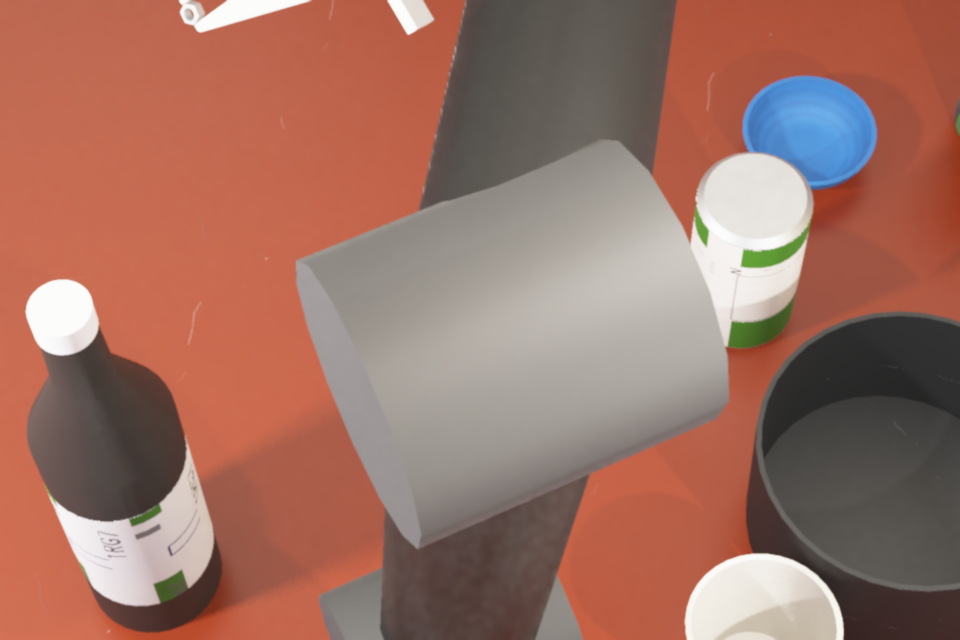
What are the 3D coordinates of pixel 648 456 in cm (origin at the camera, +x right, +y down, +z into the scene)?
(10.0, 8.1, 129.2)

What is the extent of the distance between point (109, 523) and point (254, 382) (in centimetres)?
22.5

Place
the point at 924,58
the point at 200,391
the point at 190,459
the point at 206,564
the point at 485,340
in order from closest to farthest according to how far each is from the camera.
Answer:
the point at 485,340 → the point at 190,459 → the point at 206,564 → the point at 200,391 → the point at 924,58

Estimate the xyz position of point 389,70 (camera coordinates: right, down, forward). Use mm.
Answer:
(-60, -164, 1437)

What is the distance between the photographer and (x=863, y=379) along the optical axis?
1287mm

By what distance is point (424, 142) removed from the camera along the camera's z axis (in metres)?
1.41

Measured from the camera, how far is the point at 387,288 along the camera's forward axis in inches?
24.03

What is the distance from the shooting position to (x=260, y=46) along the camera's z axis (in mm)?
1449

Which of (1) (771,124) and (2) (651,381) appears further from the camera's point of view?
(1) (771,124)

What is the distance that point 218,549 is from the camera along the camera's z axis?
1.25 meters

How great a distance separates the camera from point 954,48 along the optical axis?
1.44 metres

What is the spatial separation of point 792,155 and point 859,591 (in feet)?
1.11

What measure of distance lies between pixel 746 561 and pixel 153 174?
0.47 m

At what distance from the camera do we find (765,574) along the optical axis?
1.19 m

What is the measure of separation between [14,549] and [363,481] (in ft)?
0.68

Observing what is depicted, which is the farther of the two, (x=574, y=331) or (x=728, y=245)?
(x=728, y=245)

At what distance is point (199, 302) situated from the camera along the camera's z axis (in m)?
1.35
